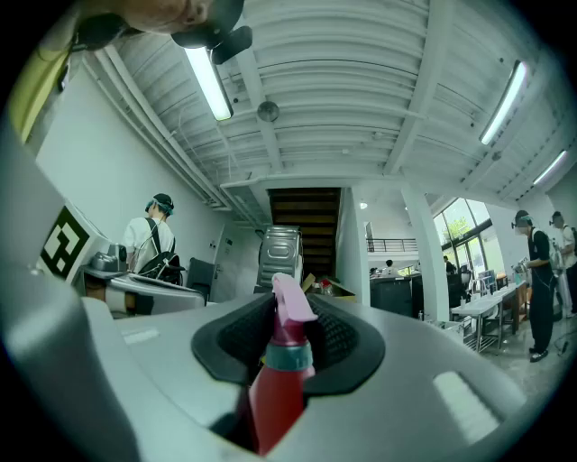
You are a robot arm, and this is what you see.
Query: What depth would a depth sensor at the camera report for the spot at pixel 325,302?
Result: Approximately 0.3 feet.
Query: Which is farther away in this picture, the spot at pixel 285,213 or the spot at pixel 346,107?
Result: The spot at pixel 285,213.
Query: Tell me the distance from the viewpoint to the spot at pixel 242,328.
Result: Approximately 0.2 feet.
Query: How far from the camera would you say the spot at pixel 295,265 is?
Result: Approximately 5.4 feet.
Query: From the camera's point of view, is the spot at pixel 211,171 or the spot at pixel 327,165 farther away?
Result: The spot at pixel 211,171.
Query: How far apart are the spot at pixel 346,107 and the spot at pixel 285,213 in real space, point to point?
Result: Approximately 6.4 feet.
